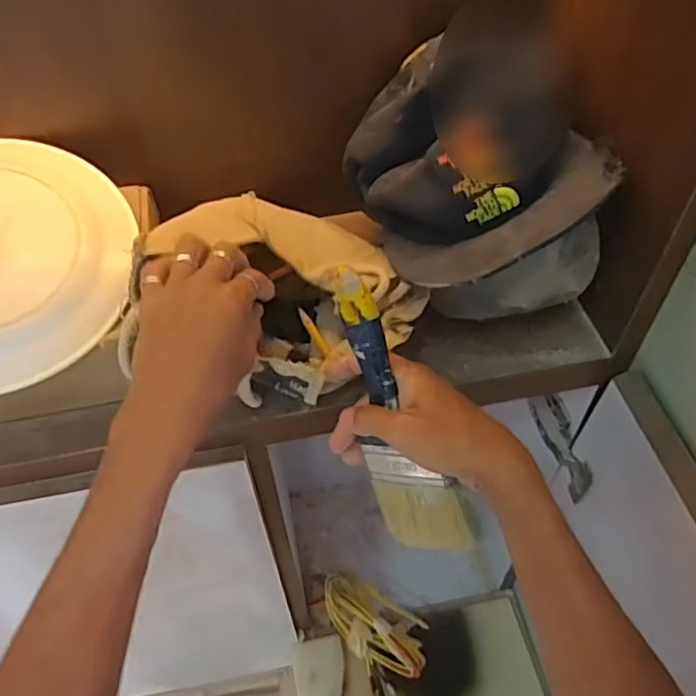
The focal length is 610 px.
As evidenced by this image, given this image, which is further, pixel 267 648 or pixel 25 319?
pixel 267 648

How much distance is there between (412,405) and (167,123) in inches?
14.02

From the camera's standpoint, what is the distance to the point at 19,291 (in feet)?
1.50

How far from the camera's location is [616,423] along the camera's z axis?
20.86 inches

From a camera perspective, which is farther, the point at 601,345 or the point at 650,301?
the point at 601,345

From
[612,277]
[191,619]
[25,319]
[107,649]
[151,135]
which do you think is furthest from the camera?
[191,619]

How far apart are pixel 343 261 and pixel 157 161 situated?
0.21m

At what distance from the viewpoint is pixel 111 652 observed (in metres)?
0.33

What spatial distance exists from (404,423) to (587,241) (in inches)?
8.26

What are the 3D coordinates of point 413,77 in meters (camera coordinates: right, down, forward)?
(0.052, -0.217, 0.508)

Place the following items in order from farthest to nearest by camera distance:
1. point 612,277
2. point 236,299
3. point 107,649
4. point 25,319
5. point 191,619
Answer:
point 191,619, point 612,277, point 25,319, point 236,299, point 107,649

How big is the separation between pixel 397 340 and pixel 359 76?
0.26 metres

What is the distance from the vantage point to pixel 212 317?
0.39 metres

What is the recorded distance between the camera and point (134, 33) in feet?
1.71

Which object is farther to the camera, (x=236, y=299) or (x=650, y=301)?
(x=650, y=301)

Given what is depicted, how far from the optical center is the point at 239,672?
39.04 inches

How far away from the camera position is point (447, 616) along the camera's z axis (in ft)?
3.11

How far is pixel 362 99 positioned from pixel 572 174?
0.21 metres

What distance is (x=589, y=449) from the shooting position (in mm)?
589

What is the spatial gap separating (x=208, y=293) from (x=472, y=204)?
21.3 cm

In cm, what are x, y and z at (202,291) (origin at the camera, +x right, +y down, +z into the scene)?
(-9.4, -3.6, 39.4)

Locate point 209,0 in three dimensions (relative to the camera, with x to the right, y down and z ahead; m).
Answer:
(-0.116, -0.289, 0.525)

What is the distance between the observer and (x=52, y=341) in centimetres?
45.6
